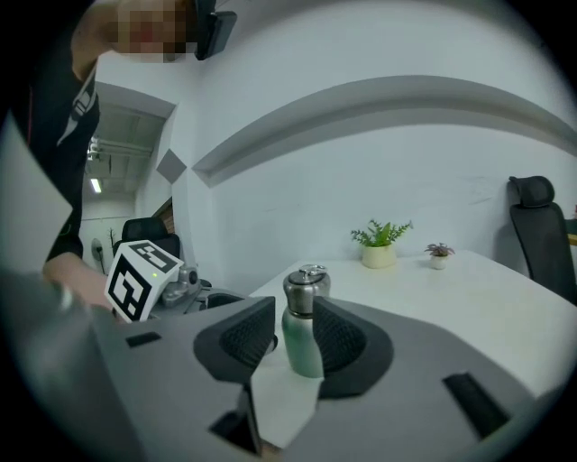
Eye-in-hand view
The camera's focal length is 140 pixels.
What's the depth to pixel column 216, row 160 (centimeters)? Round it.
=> 84 cm
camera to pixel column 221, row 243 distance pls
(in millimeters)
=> 978 mm
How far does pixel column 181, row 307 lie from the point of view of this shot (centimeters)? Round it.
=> 11 cm
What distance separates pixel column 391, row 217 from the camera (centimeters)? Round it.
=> 49 cm
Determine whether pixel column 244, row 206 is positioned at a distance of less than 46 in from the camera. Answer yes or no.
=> yes
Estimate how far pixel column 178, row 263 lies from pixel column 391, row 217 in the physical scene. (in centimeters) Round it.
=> 67 cm
